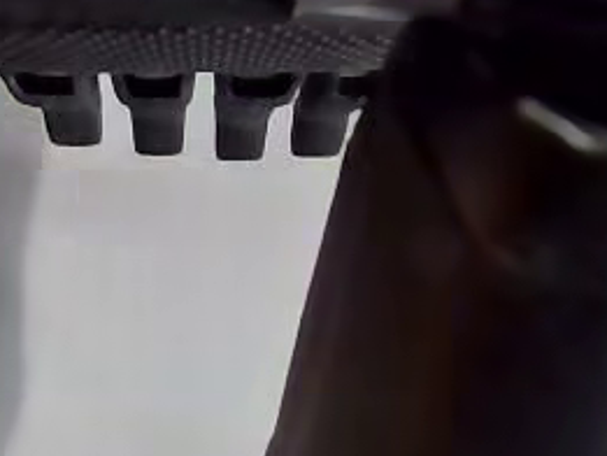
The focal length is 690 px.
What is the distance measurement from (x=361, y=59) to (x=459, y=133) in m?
0.023

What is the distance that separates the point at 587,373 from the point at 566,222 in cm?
1.0

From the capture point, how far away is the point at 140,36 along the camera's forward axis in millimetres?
67

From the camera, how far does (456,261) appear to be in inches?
1.98

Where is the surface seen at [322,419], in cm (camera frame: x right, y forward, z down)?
(0.2, 6.1, 1.7)

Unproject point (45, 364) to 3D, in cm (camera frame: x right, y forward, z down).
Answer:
(-31.1, 80.1, 16.7)

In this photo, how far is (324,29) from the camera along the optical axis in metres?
0.064

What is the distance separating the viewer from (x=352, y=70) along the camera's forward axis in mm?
78

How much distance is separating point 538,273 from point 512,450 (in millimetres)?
13

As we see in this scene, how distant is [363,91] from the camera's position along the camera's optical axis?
0.093m

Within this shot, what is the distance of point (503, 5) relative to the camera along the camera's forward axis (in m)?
0.053

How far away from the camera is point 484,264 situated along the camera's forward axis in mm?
49

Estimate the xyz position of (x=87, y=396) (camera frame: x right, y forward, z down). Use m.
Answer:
(-0.263, 0.817, 0.209)

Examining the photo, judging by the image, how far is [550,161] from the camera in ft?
0.154

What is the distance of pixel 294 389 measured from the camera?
6.7cm
